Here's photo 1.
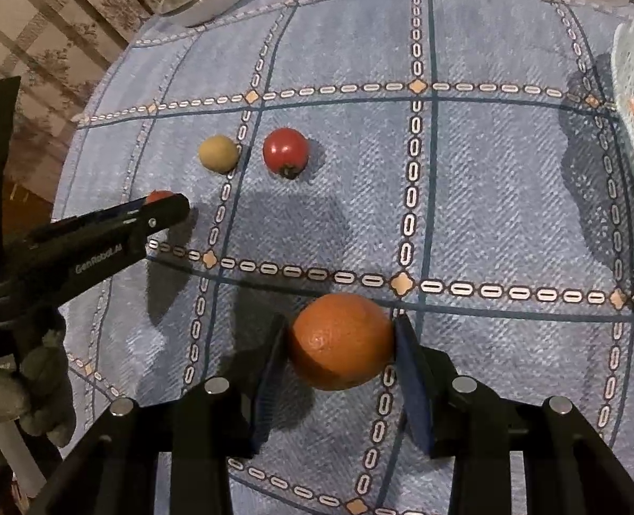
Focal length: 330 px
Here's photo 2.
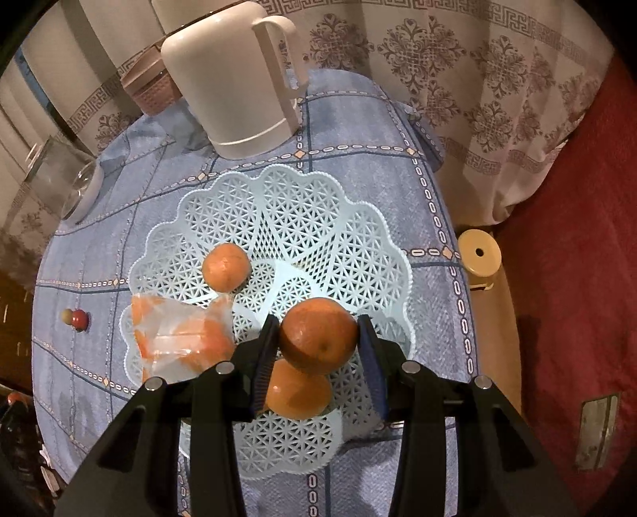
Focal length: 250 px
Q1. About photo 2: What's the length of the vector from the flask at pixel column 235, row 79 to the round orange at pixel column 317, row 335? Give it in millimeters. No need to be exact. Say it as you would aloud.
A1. Two hundred thirty-eight millimetres.

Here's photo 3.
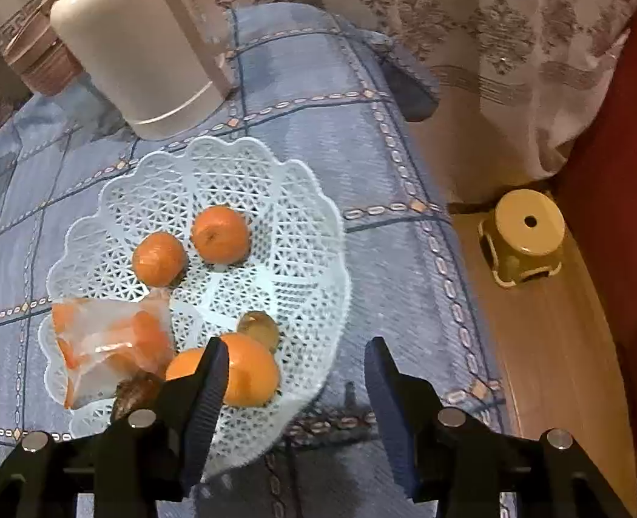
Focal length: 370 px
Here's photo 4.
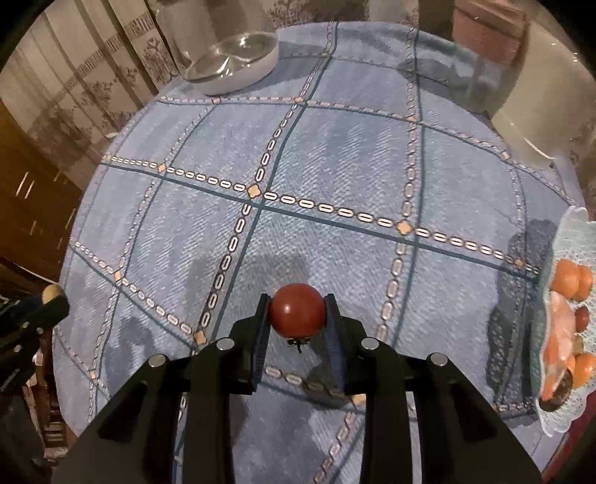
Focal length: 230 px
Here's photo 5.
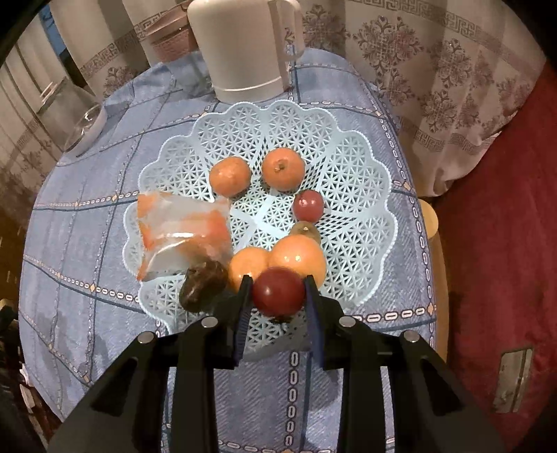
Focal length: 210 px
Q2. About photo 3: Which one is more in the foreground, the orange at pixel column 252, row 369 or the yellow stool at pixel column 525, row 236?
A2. The orange.

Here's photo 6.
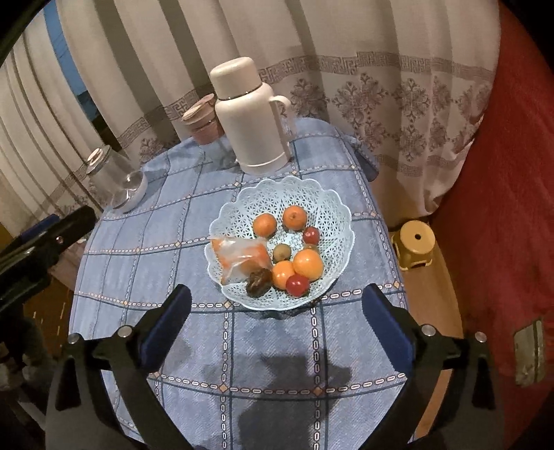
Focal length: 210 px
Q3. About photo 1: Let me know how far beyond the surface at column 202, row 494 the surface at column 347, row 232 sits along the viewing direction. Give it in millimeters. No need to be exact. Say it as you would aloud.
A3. One hundred thirty-seven millimetres.

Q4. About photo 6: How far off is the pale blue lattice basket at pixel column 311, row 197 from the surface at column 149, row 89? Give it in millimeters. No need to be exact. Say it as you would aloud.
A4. Six hundred three millimetres.

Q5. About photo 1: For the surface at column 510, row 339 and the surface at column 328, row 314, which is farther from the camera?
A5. The surface at column 510, row 339.

